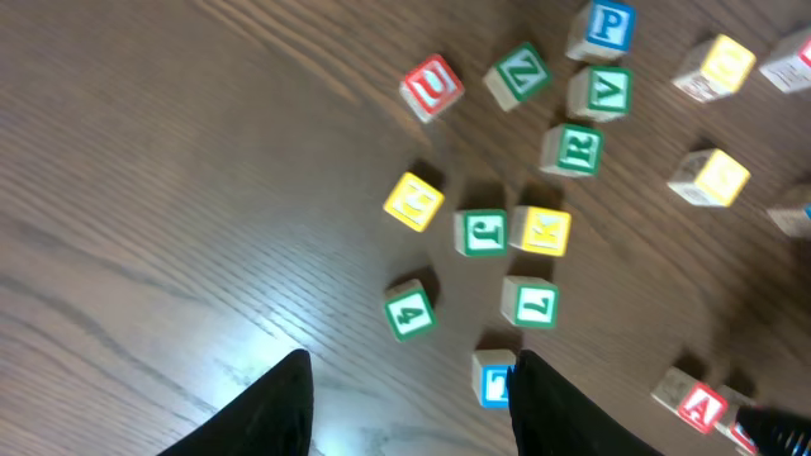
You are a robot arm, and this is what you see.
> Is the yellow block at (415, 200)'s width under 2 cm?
Nope
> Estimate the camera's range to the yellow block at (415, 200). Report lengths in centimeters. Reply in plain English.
From where the picture was taken, the yellow block at (415, 200) is about 27.3 cm away.
